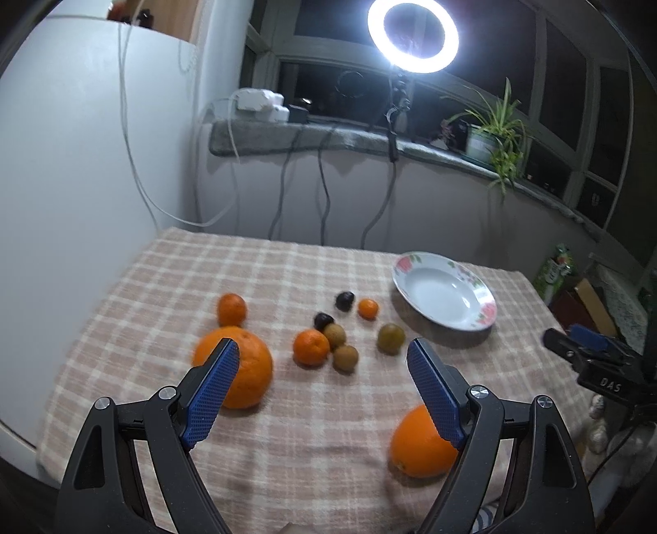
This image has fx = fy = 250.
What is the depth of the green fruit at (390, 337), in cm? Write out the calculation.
Physical size: about 3.4 cm
Endpoints: (383, 352), (397, 325)
Size in the image = sqrt((397 - 383)^2 + (352 - 325)^2) = 30 px
Distance from the camera = focal length * physical size / size in the image = 250 * 3.4 / 30 = 28.3 cm
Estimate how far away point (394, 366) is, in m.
0.260
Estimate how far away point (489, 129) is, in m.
0.490
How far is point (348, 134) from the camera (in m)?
0.482
